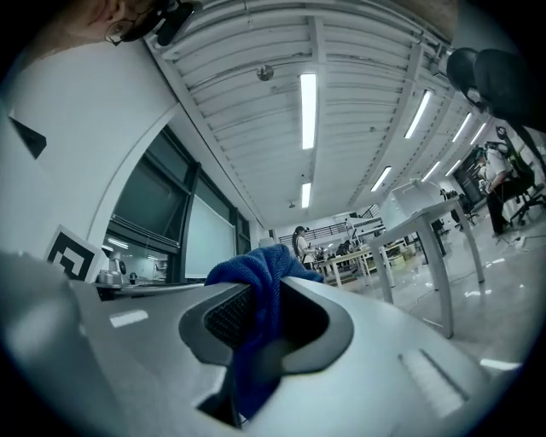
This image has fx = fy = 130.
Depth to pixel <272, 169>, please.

2.82 m

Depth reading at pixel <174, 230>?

1.35 m

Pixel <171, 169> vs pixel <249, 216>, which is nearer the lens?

pixel <171, 169>

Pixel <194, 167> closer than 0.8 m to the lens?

no

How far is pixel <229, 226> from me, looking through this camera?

2.96 m

